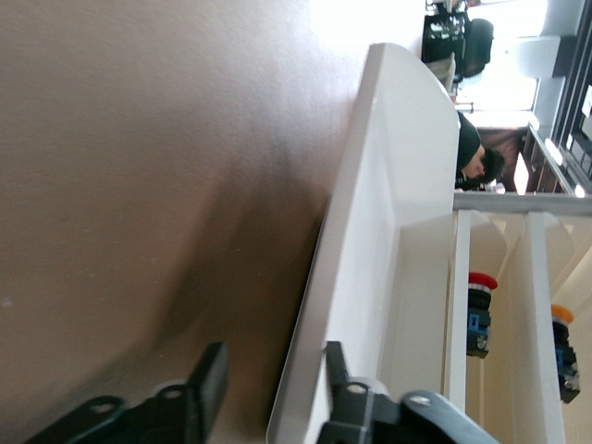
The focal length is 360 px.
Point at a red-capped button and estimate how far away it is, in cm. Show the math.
Location: (481, 305)
Opposite edges: (480, 358), (483, 273)
Size in the image = √((483 - 480)² + (358 - 273)²) = 85 px
Physical size ≈ 8.1 cm
Depth = focal length × physical size / size in the image = 360 × 8.1 / 85 = 34.3 cm
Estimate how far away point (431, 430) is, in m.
0.095
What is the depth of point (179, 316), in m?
0.194
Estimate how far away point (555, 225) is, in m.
0.362
